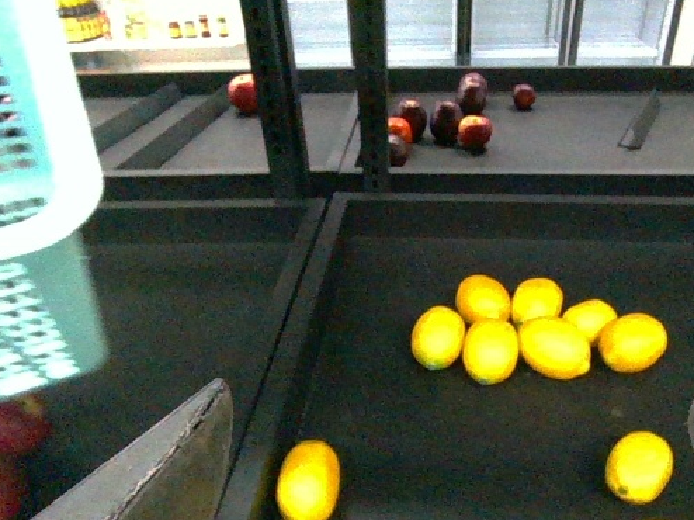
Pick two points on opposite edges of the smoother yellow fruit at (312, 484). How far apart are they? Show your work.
Physical span ~ 5.6 cm
Endpoints: (277, 484), (339, 484)
Span in pixels = 339 - 277 = 62 px
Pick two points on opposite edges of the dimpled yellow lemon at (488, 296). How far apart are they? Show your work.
Physical span ~ 7.0 cm
Endpoints: (455, 300), (508, 295)
Span in pixels = sqrt((508 - 455)**2 + (300 - 295)**2) = 53 px
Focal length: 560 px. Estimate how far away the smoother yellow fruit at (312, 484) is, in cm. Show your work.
Distance from the camera = focal length * physical span / span in pixels = 560 * 5.6 / 62 = 50.6 cm
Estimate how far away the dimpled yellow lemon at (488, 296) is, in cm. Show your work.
Distance from the camera = focal length * physical span / span in pixels = 560 * 7.0 / 53 = 74.0 cm
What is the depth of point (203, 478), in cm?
8.7
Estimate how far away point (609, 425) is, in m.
0.61
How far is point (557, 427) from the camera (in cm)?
60.8
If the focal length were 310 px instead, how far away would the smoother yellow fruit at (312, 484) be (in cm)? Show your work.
Distance from the camera = focal length * physical span / span in pixels = 310 * 5.6 / 62 = 28.0 cm
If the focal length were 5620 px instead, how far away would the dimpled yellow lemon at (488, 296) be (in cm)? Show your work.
Distance from the camera = focal length * physical span / span in pixels = 5620 * 7.0 / 53 = 742.3 cm
